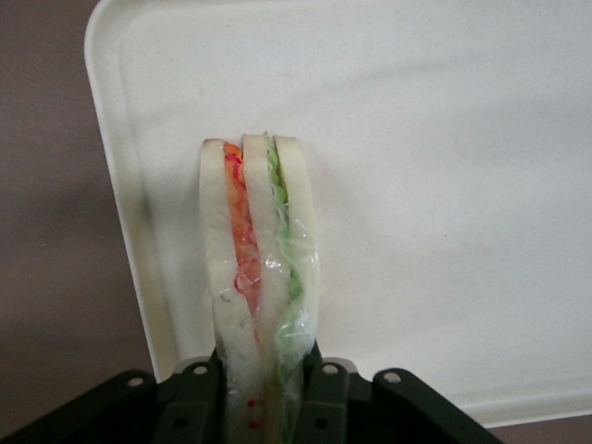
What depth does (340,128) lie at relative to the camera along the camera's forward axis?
0.188 m

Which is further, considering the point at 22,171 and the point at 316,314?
the point at 22,171

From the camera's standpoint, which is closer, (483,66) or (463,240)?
(483,66)

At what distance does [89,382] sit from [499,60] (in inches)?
11.70

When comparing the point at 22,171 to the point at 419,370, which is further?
the point at 419,370

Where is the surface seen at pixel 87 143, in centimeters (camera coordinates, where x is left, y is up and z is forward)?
(10.9, 4.3, 18.4)

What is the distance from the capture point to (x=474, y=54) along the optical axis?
0.601 ft

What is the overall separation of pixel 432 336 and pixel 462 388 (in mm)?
46

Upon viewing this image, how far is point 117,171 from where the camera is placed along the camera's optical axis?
0.602ft

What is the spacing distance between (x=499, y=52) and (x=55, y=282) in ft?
0.888

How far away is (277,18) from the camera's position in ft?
0.569

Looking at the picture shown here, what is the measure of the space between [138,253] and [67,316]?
0.201ft

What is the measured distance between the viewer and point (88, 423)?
92mm

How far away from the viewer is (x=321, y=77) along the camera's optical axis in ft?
0.595

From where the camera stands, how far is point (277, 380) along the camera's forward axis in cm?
12.4

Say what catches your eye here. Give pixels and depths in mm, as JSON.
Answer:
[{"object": "sandwich", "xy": [260, 267], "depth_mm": 139}]

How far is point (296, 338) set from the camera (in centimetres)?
13.0

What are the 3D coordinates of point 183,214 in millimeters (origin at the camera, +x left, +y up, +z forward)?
(62, 7, 194)
